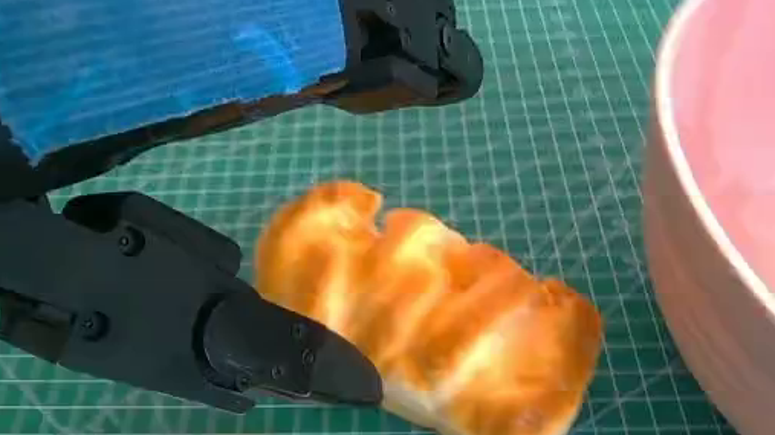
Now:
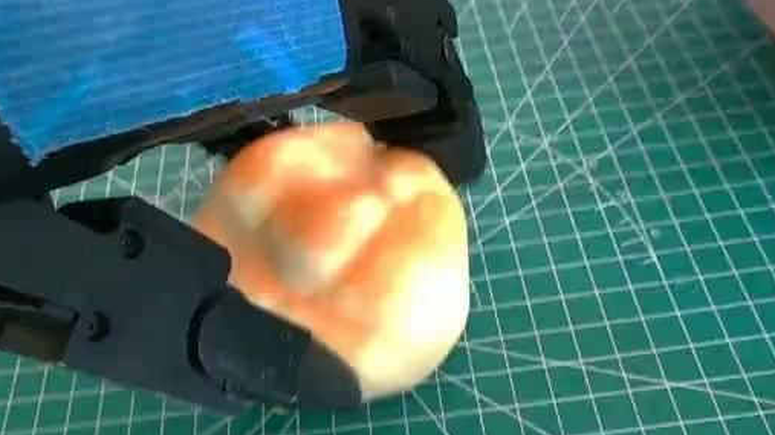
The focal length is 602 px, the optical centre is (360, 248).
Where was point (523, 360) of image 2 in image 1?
out of view
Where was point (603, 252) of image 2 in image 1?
out of view
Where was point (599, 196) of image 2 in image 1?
out of view
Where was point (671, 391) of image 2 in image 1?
out of view
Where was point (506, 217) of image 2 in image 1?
out of view
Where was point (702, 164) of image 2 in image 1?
out of view
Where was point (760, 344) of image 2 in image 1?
out of view
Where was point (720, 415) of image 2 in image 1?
out of view
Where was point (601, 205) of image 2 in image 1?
out of view
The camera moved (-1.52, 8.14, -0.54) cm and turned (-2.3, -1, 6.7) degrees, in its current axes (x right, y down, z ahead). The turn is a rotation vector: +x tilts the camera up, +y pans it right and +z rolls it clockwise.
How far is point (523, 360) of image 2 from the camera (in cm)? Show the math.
In image 1: out of view, so can't triangulate
Depth ≈ 15.9 cm
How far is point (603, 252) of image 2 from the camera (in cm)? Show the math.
In image 1: out of view, so can't triangulate
Depth ≈ 17.3 cm
